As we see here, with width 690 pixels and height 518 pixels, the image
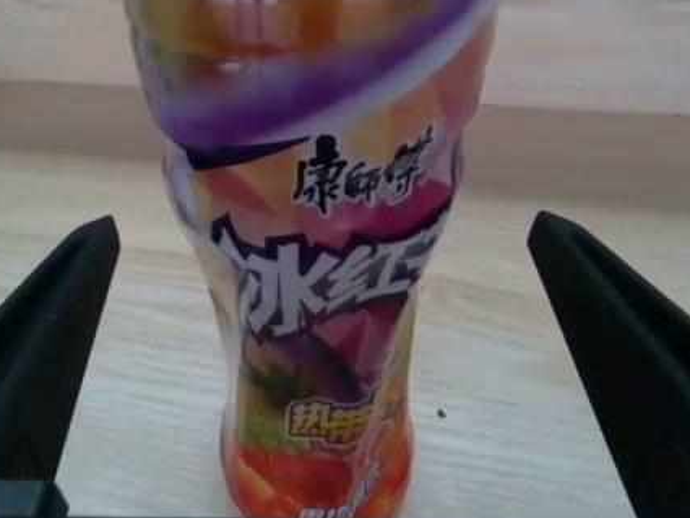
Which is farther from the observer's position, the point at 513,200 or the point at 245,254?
the point at 513,200

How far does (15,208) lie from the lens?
30.7 centimetres

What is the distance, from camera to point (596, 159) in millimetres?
337

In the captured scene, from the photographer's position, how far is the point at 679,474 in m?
0.080

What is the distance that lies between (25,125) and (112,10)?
0.118m

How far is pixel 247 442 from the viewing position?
0.136 m

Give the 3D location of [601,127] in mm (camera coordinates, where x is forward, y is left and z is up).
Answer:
(371, -169, 88)

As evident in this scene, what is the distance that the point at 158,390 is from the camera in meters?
0.203

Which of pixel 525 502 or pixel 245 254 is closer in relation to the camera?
pixel 245 254

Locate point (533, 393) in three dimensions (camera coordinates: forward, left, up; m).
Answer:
(0.207, -0.070, -0.051)

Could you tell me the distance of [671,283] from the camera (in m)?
0.254

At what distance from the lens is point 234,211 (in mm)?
84

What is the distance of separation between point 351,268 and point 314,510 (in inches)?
3.41

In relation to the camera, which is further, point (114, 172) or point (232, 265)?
point (114, 172)

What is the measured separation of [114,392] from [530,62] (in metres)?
0.337

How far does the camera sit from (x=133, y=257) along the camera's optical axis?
10.47 inches

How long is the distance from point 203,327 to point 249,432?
0.104m

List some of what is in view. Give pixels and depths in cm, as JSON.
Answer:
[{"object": "bottle", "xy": [323, 286], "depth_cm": 9.5}]
